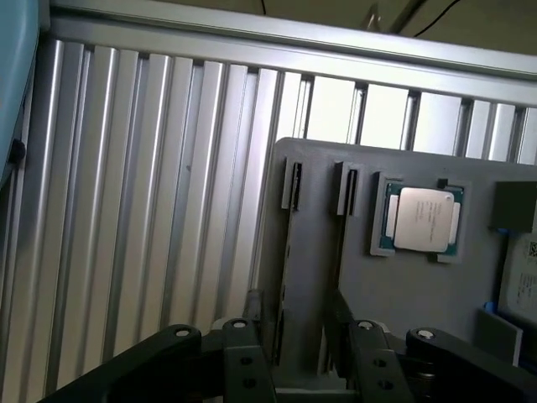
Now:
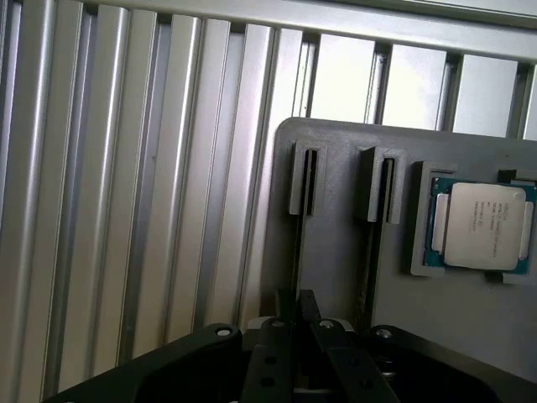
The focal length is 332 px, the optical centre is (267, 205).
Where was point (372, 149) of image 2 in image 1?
[342, 162]
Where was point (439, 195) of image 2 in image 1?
[391, 196]
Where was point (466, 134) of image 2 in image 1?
[414, 152]
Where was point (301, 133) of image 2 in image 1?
[291, 150]
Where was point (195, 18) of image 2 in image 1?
[221, 64]
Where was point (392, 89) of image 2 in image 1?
[362, 118]
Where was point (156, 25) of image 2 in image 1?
[192, 69]
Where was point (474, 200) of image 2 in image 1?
[416, 200]
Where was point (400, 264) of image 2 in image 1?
[363, 247]
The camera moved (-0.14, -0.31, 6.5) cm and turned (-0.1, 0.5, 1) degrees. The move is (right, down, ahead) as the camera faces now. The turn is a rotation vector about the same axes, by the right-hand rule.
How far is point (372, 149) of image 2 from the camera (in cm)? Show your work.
Match in image 1: (342, 162)
Lens distortion: small
With the camera's turn undone = (342, 162) rotated by (0.1, -0.5, -1) degrees = (338, 160)
Disparity in x = 338 - 372 = -34 px
Pixels from centre = 338 - 267 = 71 px
Depth = (focal length * move right - pixels from centre * move ahead) / disparity = (332 * (-0.14) - 71 * 6.5) / (-34) = (-46.48 - 461.5) / (-34) = -507.98 / (-34) = 14.9 cm
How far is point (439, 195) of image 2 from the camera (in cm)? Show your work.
Match in image 1: (391, 196)
Lens distortion: small
With the camera's turn undone = (391, 196) rotated by (0.1, -0.5, -1) degrees = (388, 193)
Disparity in x = 388 - 439 = -51 px
Pixels from centre = 388 - 267 = 121 px
Depth = (focal length * move right - pixels from centre * move ahead) / disparity = (332 * (-0.14) - 121 * 6.5) / (-51) = (-46.48 - 786.5) / (-51) = -832.98 / (-51) = 16.3 cm
